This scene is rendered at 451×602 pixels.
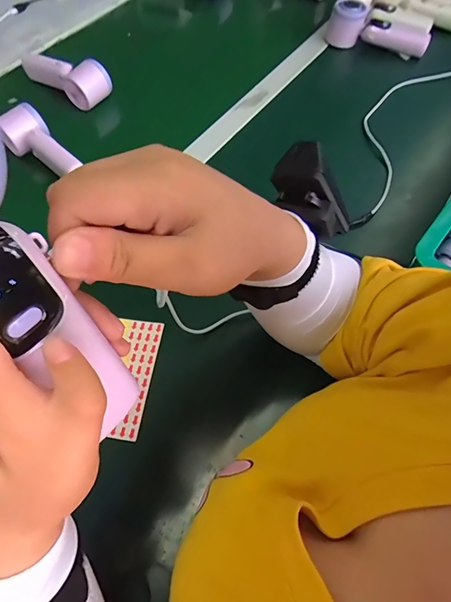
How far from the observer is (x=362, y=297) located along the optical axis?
1.006 ft

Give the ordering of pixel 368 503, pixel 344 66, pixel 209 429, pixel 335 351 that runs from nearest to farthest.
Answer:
1. pixel 368 503
2. pixel 335 351
3. pixel 209 429
4. pixel 344 66

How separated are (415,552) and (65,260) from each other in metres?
0.200

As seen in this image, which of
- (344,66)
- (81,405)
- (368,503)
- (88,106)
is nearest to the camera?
(81,405)

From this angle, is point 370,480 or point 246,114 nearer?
point 370,480

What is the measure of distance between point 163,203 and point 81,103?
0.567 m

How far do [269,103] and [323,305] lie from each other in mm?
466

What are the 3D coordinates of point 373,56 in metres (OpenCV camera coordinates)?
(0.266, -0.440, 0.695)

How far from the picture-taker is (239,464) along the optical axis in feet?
0.973

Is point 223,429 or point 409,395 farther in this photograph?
point 223,429

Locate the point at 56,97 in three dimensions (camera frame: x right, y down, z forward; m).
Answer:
(-0.288, -0.344, 0.630)

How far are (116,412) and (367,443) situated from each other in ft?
0.479

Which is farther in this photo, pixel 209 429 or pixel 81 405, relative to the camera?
pixel 209 429

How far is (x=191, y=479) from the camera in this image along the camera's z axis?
0.463m

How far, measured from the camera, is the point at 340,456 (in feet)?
0.773

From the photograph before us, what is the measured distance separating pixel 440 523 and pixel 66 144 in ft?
2.361

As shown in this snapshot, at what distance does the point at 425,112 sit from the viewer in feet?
2.164

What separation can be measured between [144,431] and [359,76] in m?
0.769

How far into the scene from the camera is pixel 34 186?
572 mm

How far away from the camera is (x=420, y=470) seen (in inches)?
7.87

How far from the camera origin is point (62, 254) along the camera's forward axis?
13.8 cm

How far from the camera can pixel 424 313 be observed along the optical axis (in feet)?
0.785

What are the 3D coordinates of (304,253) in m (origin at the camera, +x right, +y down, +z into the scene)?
(0.046, -0.028, 0.225)
